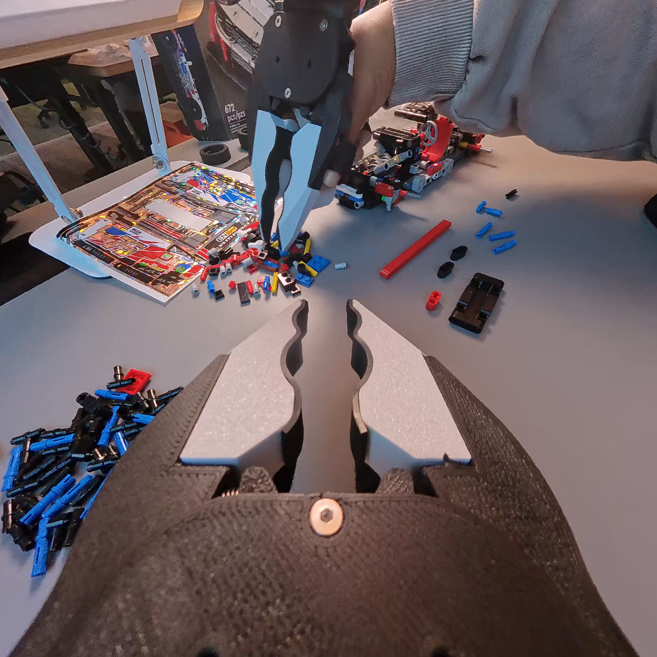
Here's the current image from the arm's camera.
### Say the depth of the red connector at (433, 299).
21.4 cm

### Report the depth value at the white stand at (149, 106).
31.7 cm

### Ranking the part-built car at (409, 167) and the surface at (584, 549) by distance from the camera, which comes out farther?
the part-built car at (409, 167)

### How far away from the viewer does the red beam at (414, 249) sit?
25.2 cm

### Find the distance between the surface at (432, 431) and the camera.
7.0 cm

### Say the depth of the surface at (360, 200).
29.6 cm

### Estimate how far from the lens the surface at (597, 541) is.
12.7 cm

